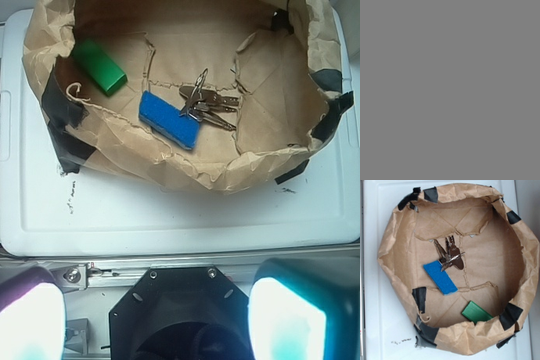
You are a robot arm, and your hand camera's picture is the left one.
need width of the green block at (98, 67)

3.0 centimetres

What's the z-distance of the white board at (185, 216) from the camera?

28.1 centimetres

Actual length of the green block at (98, 67), please.

6.9 centimetres

What's the 3D distance the blue block at (168, 120) to the green block at (98, 67)?

9.8 centimetres

What is the depth value of the silver keys at (207, 102)?

28.3 centimetres

How long would a straight line from the white board at (185, 216) to the silver keys at (207, 102) be?

12.7 centimetres

